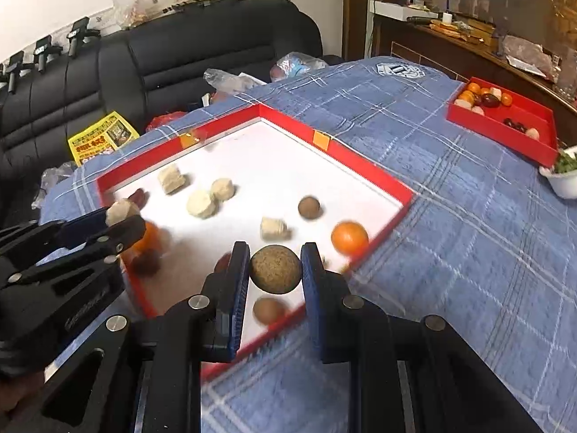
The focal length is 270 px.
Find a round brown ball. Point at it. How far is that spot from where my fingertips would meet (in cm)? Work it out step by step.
Where the fingertips would meet: pixel (275, 261), depth ≈ 12.9 cm
Round brown ball: pixel (275, 268), depth ≈ 10.0 cm
Forward = object depth − fingertip depth = 10.0 − 12.9 = -2.9 cm
Right of the fingertips ≈ 0.0 cm
Down from the fingertips ≈ -0.6 cm
Distance = √(forward² + right² + down²) = √((-2.9)² + 0.0² + (-0.6)²) = 3.0 cm
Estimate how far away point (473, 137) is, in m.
0.367
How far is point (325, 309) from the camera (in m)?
0.072
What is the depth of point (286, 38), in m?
1.153
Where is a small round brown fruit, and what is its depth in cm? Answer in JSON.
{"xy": [268, 310], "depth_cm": 18.1}
